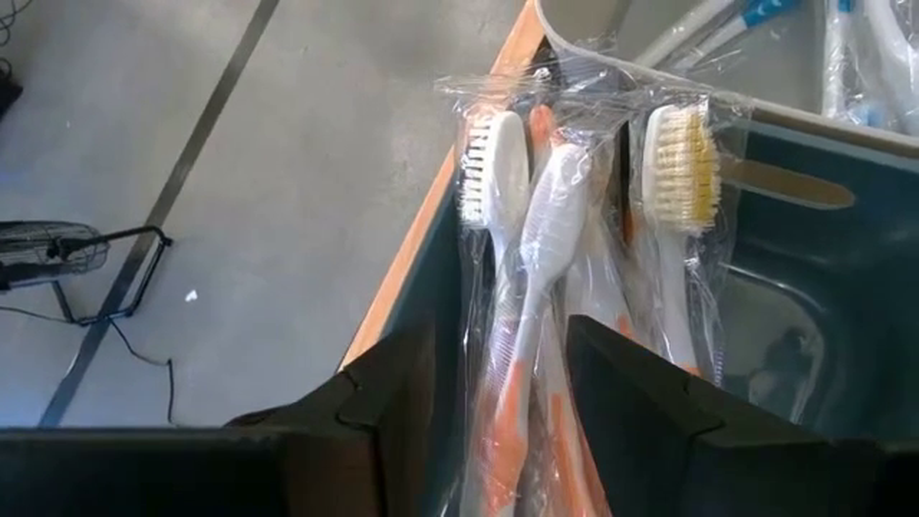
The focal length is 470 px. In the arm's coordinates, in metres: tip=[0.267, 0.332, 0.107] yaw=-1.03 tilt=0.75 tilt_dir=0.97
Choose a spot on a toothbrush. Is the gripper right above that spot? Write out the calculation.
Toothbrush: pixel (681, 181)
Spot straight below the gripper: (521, 350)
Gap right in the picture: about 0.043 m
Gap up in the picture: about 0.034 m
Picture right, in the arm's axes = (cos(yaw), sin(yaw)) = (cos(-1.03), sin(-1.03)) = (0.515, -0.857)
Picture up, in the arm's axes = (-sin(yaw), cos(yaw)) = (0.857, 0.515)
Move = gap right * picture right + gap up * picture up = 0.043 * (0.515, -0.857) + 0.034 * (0.857, 0.515) = (0.051, -0.019) m
New position = tip + move = (0.267, 0.332) + (0.051, -0.019) = (0.318, 0.313) m
Distance to move = sqrt(0.051^2 + (-0.019)^2) = 0.054 m
Lined up (within 0.02 m)? 0.054 >= 0.02, so no
